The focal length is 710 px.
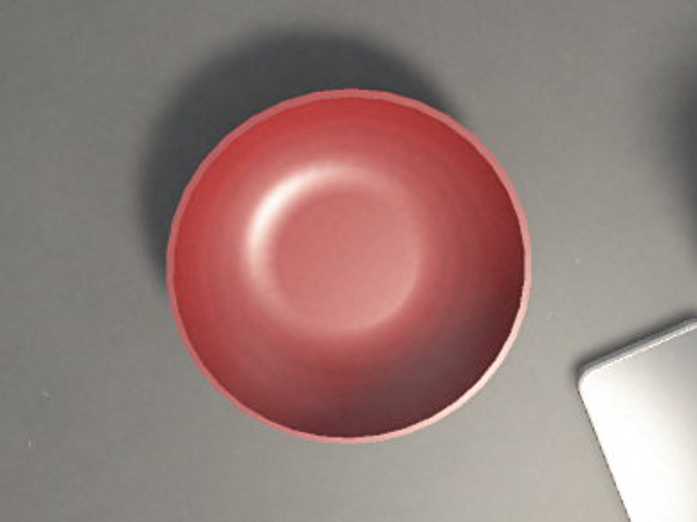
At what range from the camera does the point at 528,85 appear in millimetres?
333

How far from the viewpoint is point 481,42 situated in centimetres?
32.8

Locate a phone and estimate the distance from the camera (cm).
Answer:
(681, 454), 37.4 cm

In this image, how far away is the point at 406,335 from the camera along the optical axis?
0.353 m

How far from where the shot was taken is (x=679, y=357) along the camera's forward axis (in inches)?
14.17

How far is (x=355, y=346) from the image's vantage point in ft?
1.167

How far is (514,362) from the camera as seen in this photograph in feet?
1.200

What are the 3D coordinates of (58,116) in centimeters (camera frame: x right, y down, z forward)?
(-13.2, -6.5, 32.8)

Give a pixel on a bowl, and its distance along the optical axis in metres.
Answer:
[348, 267], 0.346 metres

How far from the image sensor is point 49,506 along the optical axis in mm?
374

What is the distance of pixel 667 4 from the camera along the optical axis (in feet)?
1.075
